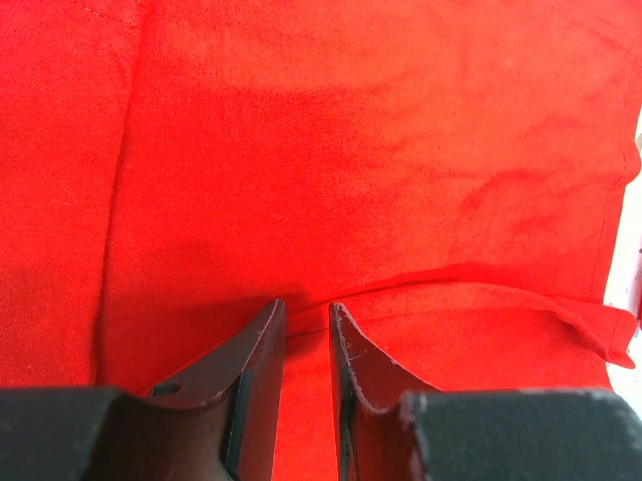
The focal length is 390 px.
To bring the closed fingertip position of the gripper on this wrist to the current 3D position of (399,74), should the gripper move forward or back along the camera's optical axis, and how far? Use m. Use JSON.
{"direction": "forward", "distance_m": 0.020}

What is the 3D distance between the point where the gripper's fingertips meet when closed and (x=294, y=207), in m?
0.039

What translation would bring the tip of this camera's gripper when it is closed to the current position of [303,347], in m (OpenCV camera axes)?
(-0.002, 0.019, 0.015)

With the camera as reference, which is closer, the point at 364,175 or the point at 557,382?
the point at 364,175

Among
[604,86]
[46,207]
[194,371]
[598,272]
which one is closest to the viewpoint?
[194,371]

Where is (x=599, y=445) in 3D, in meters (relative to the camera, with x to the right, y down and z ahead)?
(0.022, 0.016, 0.031)

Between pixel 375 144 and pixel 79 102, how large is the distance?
107 millimetres

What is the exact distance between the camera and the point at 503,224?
223mm

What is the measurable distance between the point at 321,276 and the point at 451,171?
8.6 cm

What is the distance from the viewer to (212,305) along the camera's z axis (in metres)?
0.140

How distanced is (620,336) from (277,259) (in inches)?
10.91

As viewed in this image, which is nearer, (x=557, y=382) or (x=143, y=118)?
(x=143, y=118)

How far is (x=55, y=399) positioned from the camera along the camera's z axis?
33 millimetres

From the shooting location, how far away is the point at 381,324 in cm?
18.5

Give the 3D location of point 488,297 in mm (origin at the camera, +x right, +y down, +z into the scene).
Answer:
(88, 29, 213)

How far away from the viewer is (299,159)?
0.490ft

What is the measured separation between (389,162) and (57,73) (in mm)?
122

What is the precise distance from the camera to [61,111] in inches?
4.22

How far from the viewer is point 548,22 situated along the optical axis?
0.710 feet

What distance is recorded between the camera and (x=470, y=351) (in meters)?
0.222

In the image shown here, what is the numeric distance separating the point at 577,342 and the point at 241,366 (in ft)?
0.892

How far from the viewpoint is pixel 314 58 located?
0.146 meters

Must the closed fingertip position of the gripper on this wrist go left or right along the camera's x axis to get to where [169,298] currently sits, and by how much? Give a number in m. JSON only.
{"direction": "left", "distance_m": 0.045}

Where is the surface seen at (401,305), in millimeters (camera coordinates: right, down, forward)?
(35, 29, 184)

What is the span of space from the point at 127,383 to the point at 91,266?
43mm

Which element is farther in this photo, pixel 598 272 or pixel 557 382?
pixel 598 272

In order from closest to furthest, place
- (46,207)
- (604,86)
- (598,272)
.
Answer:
(46,207), (604,86), (598,272)
